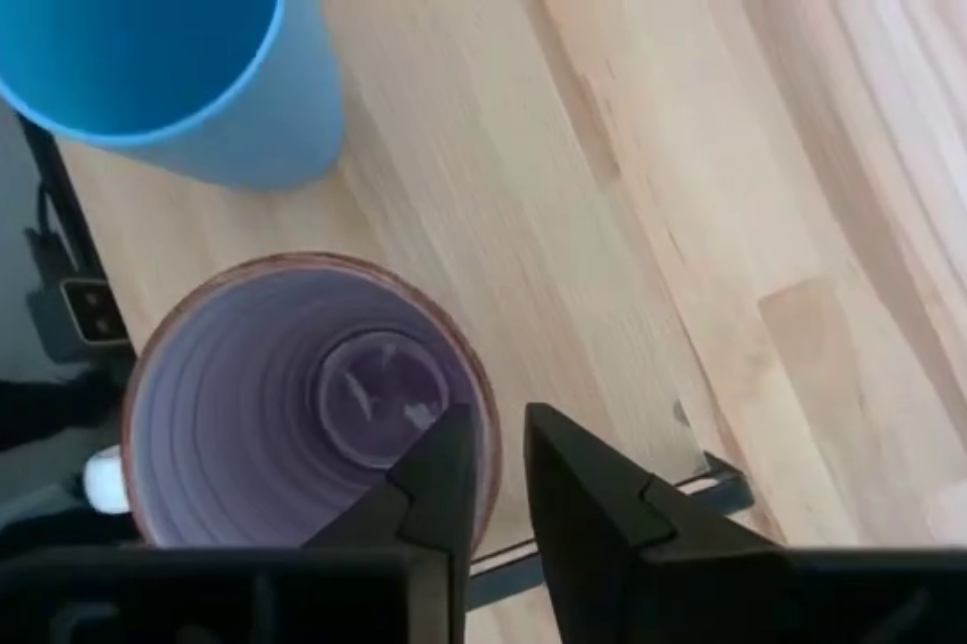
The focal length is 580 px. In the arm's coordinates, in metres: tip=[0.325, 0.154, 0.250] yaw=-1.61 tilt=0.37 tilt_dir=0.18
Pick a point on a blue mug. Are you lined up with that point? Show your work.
Blue mug: pixel (153, 72)
Spot straight below the gripper: (503, 374)
Gap right in the picture: about -0.113 m
Gap up in the picture: about 0.100 m
Picture right, in the arm's axes = (cos(yaw), sin(yaw)) = (cos(-1.61), sin(-1.61)) = (-0.039, -0.999)
Picture up, in the arm's axes = (-sin(yaw), cos(yaw)) = (0.999, -0.039)
Move = gap right * picture right + gap up * picture up = -0.113 * (-0.039, -0.999) + 0.100 * (0.999, -0.039) = (0.104, 0.109) m
Target = tip + move = (0.325, 0.154) + (0.104, 0.109) = (0.429, 0.263) m
Distance to move = sqrt(0.104^2 + 0.109^2) = 0.151 m
Lined up (within 0.02 m)? 0.151 >= 0.02, so no
